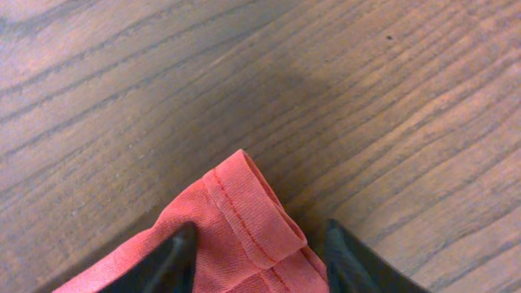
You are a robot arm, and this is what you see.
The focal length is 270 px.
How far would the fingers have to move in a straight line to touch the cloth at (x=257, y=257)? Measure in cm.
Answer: Straight-line range from the fingertips to the cloth at (x=257, y=257): 1.0 centimetres.
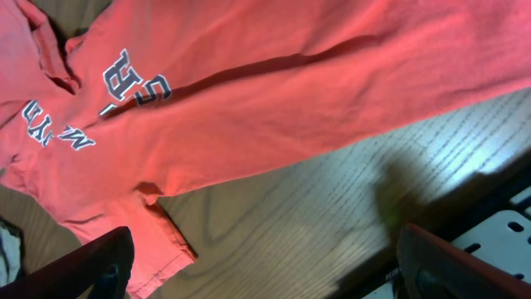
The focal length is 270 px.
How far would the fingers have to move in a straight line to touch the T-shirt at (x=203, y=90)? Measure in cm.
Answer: Straight-line range from the fingertips to the T-shirt at (x=203, y=90): 20.0 centimetres.
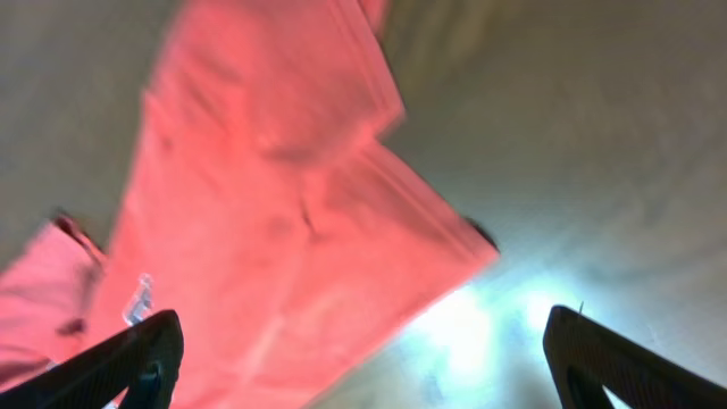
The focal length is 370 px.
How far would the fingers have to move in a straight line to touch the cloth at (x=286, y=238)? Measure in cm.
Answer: Straight-line range from the fingertips to the cloth at (x=286, y=238): 22.1 centimetres.
